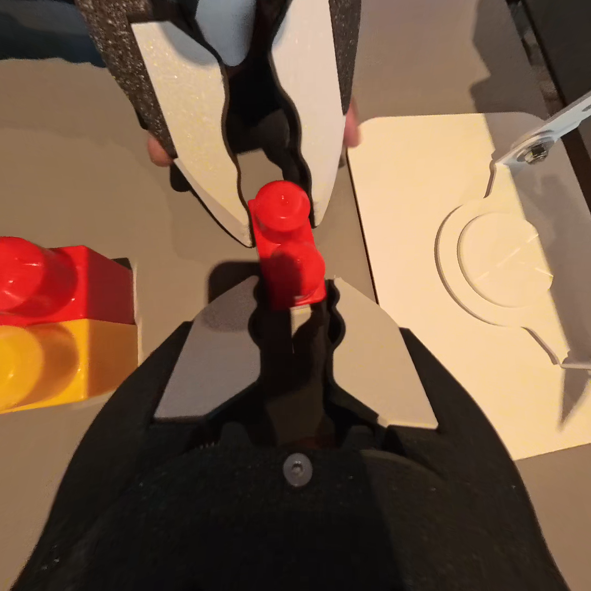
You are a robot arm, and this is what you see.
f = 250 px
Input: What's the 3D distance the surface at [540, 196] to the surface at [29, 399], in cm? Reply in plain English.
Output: Best guess: 29.1 centimeters.
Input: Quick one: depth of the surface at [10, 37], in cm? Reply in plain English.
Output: Approximately 16.1 centimeters.
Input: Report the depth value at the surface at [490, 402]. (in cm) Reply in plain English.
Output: 14.4 centimeters, roughly.
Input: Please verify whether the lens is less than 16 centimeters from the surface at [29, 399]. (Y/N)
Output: Y
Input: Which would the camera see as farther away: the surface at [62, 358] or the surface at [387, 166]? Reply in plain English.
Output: Probably the surface at [387, 166].
